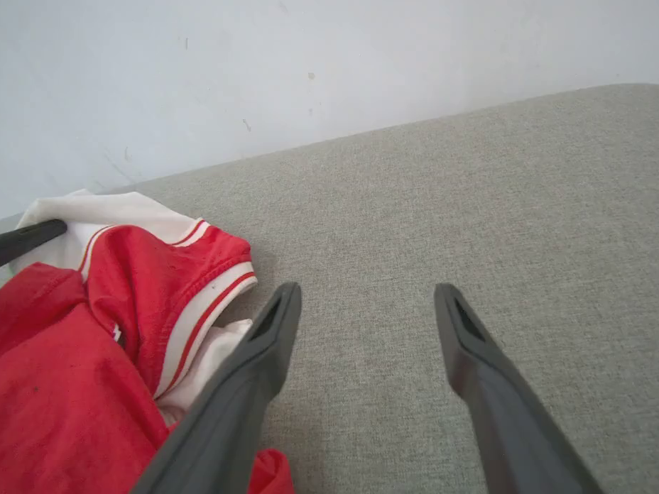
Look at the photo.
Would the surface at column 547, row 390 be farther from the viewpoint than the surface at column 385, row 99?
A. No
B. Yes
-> A.
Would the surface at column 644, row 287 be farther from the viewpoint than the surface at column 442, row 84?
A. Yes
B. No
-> B.
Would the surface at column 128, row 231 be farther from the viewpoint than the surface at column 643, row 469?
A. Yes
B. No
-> A.
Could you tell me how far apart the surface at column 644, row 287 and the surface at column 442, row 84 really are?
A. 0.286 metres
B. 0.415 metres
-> B.
